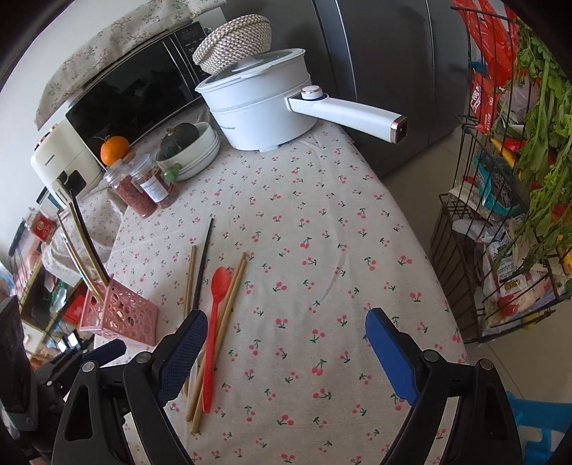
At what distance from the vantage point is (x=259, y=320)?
24.4 cm

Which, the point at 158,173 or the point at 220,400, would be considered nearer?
the point at 220,400

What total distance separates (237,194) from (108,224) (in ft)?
1.803

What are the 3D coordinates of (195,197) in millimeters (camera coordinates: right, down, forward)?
(-187, -109, 409)

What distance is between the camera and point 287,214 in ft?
1.046

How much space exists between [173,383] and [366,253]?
0.233m

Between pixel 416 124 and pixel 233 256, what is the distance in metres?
0.718

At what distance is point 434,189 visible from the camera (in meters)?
0.614

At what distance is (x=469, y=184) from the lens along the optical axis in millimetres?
296

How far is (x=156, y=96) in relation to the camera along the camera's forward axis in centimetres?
40.9

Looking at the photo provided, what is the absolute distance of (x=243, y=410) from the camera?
0.189m

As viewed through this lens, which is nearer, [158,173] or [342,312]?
[342,312]

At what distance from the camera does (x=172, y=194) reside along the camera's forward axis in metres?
0.417

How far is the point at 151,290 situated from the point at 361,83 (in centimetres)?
60.0

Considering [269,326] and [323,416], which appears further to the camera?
[269,326]

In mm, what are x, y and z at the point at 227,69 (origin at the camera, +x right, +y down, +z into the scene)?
(-119, -359, 311)

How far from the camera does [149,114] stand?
17.24 inches

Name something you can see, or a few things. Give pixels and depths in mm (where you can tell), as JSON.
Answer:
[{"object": "squash", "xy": [187, 141], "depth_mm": 407}, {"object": "wire rack", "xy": [501, 215]}, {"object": "red spoon", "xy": [215, 322], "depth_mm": 246}]
